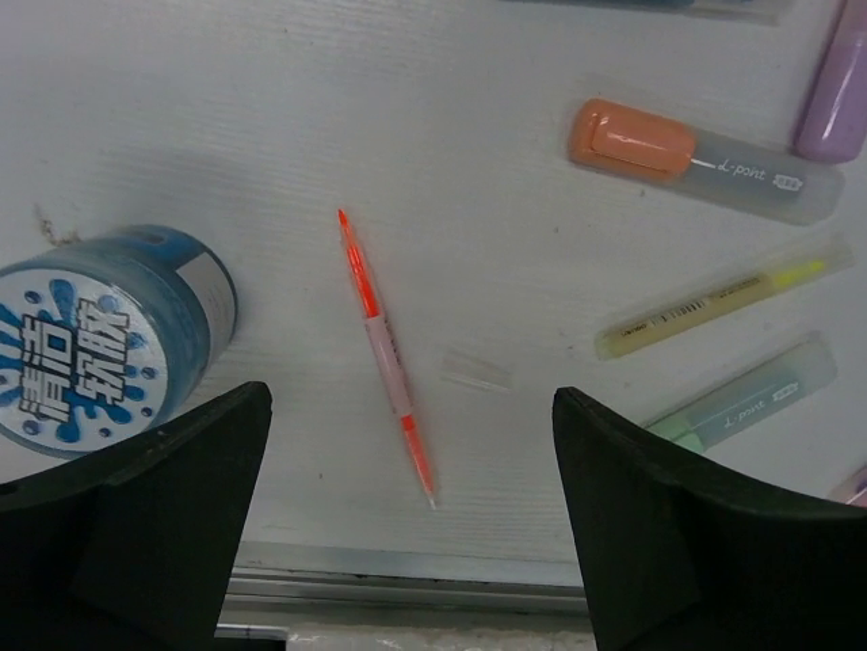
> whats the distance to the yellow marker located at (802, 267) from the gripper fingers
I need it in mm. Just the number.
200
> How far must the arm move sideways so the gripper is aligned with the blue-dotted jar located at (115, 322)? I need it in mm. Just the number. Use signs: + is right.
-83
> How far does the hand need to go straight ahead to be even with the blue-dotted jar located at (115, 322)? I need it in mm. Just the number.
15
